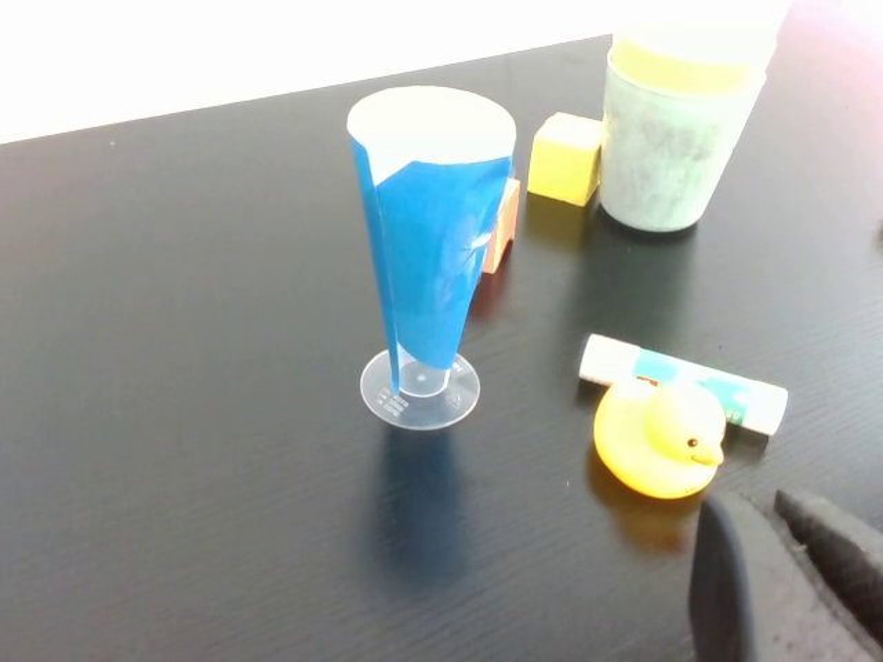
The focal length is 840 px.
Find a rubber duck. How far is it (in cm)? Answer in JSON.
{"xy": [657, 433], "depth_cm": 32.0}
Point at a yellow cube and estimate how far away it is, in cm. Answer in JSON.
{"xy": [566, 157], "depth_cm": 48.1}
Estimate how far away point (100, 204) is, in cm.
48.0
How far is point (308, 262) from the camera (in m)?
0.45
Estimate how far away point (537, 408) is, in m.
0.37
